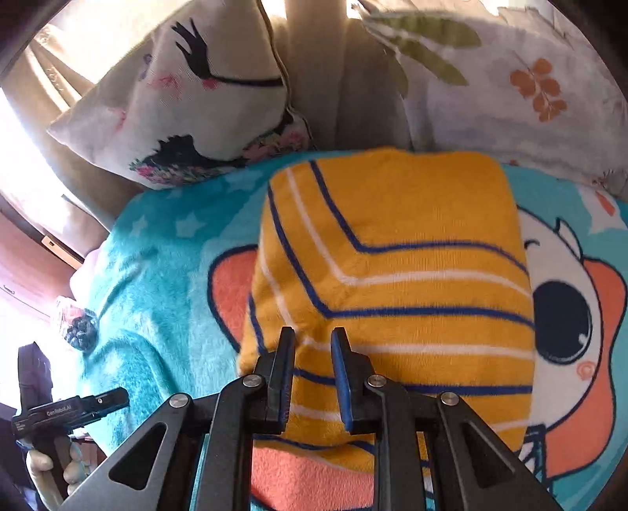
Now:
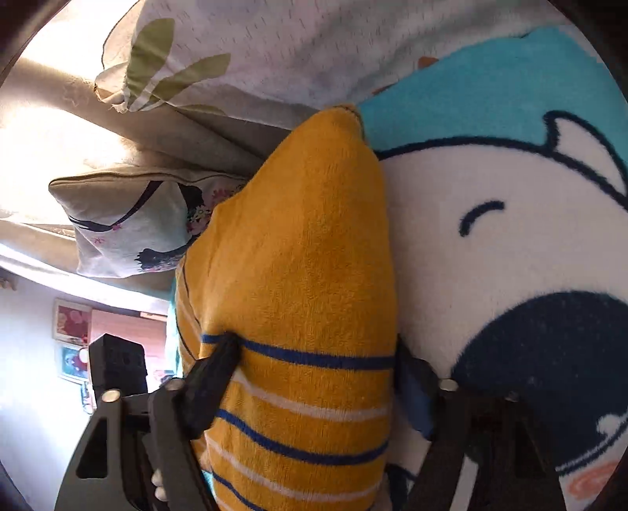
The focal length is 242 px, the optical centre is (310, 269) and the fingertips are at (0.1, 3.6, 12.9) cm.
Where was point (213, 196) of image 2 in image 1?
[291, 134]
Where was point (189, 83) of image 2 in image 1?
[422, 62]
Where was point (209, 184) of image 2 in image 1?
[297, 122]
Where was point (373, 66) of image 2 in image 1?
[496, 147]
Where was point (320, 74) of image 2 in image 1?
[475, 130]
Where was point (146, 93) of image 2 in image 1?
[399, 33]
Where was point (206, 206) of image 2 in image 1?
[280, 138]
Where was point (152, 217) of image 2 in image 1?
[248, 106]
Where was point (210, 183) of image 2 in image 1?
[297, 121]
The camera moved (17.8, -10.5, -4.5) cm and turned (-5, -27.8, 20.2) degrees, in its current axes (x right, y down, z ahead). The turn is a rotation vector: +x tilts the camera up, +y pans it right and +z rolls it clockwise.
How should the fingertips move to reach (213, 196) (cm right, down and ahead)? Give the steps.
Same point in image 1: (291, 134)
Lens distortion: noticeable, but triangulation still works here
Without the rotation = (291, 134) rotated by (5, 27.8, -20.2) degrees = (357, 95)
Parallax in x = 357 - 213 = 144 px
Pixels from centre = 357 - 310 = 47 px
Depth = (focal length · move right - pixels from centre · move ahead) / parallax = (242 · 17.8 - 47 · (-4.5)) / 144 = (4307.6 - (-211.5)) / 144 = 4519.1 / 144 = 31.4 cm
Right of the camera ≈ -13.8 cm
Down from the camera ≈ -10.5 cm
Offset = (right, down, depth) - fingertips = (-13.8, -10.5, 31.4) - (0.1, 3.6, 12.9) = (-13.9, -14.1, 18.5) cm
Would the fingertips close on that exact spot? no
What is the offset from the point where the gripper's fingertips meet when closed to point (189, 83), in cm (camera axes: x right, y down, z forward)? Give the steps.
Same point in image 1: (422, 62)
Lens distortion: too large to triangulate
Depth ≈ 12.3 cm
Right of the camera ≈ -9.0 cm
Down from the camera ≈ -13.9 cm
Offset = (right, down, depth) - fingertips = (-9.0, -13.9, 12.3) - (0.1, 3.6, 12.9) = (-9.1, -17.5, -0.6) cm
Would the fingertips close on that exact spot? no
